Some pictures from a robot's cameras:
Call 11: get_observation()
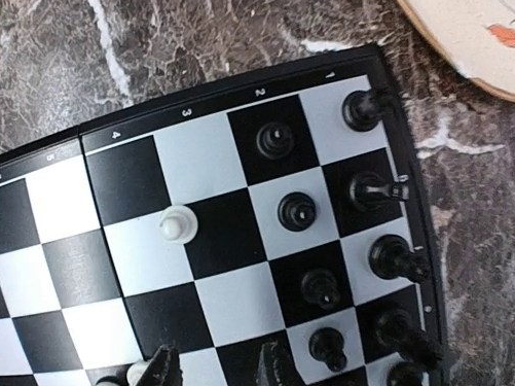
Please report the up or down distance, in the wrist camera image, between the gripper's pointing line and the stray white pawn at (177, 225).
Up by 9 mm.
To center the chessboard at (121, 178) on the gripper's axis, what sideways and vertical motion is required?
Left by 42 mm, up by 26 mm.
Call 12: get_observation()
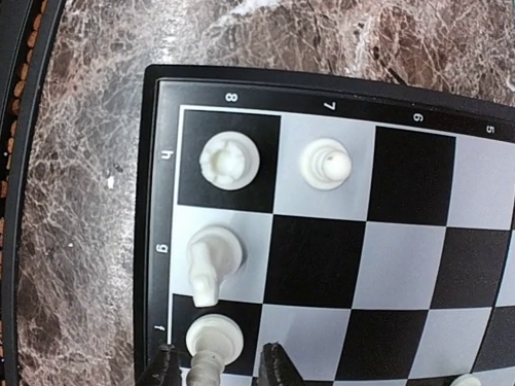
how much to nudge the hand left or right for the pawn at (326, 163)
Right by 33 mm.
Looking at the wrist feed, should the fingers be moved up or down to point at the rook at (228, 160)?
Up.
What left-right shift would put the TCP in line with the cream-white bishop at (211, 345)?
Left by 3 mm.
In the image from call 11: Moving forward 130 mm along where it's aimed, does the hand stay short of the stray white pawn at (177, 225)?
Nope.
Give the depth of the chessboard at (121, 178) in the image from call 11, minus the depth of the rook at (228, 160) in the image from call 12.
40 mm.
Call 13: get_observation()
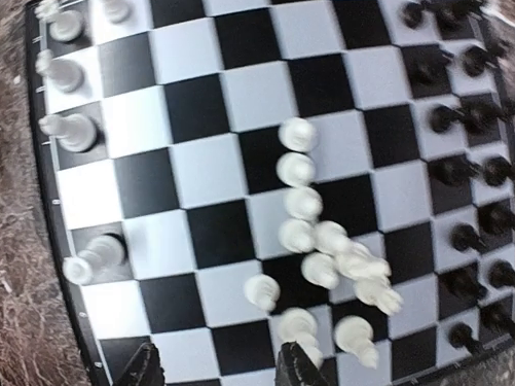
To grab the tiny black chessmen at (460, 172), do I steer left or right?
Right.
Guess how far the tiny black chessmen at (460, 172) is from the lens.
153 mm.
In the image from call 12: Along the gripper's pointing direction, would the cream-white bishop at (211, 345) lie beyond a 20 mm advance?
Nope.
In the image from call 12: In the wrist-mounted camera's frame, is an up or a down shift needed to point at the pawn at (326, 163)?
Up.
